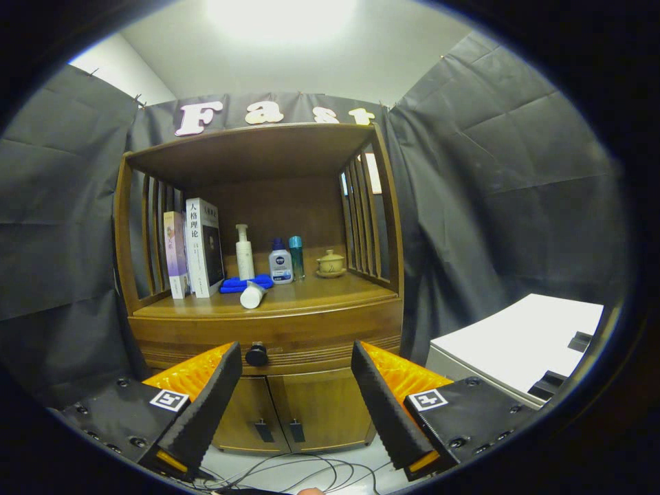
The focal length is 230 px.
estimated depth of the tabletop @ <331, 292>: 46.6cm.
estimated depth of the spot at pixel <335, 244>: 73.9cm.
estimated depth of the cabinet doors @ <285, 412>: 34.2cm.
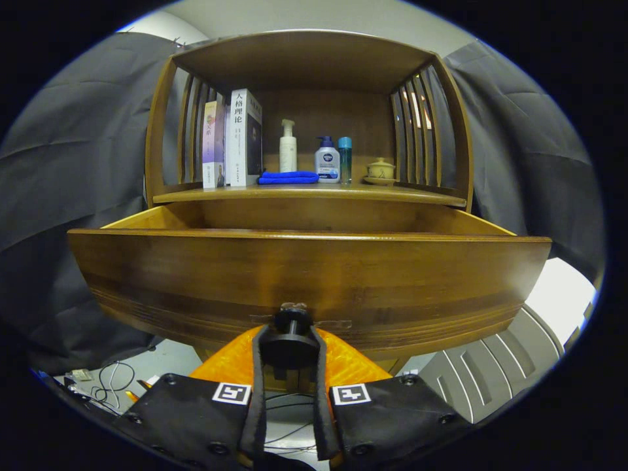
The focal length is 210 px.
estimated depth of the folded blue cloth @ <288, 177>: 46.1cm.
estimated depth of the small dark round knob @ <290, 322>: 12.4cm.
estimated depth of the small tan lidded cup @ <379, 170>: 50.4cm.
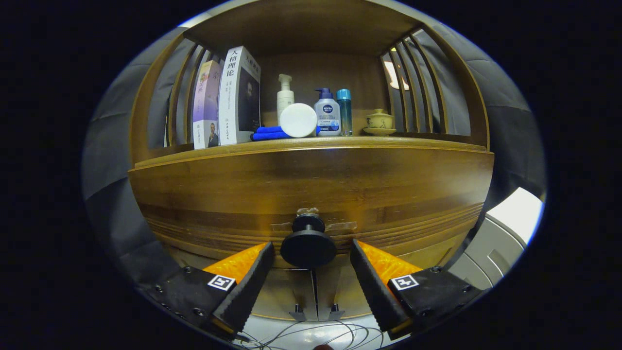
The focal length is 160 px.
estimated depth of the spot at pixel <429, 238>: 14.6cm.
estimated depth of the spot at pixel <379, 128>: 34.7cm.
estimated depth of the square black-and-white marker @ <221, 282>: 5.9cm.
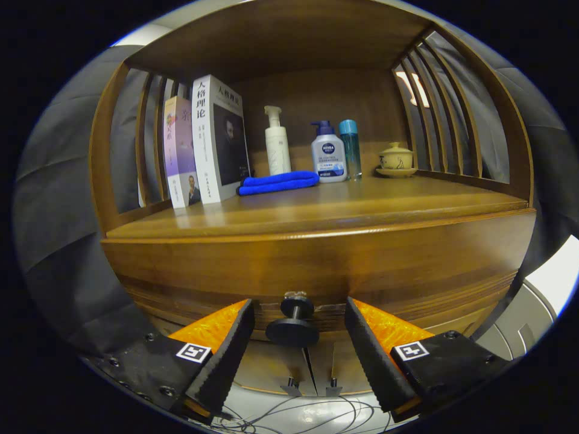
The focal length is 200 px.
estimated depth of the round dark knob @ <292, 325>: 10.4cm.
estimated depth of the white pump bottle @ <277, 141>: 35.6cm.
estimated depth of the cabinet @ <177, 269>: 15.7cm.
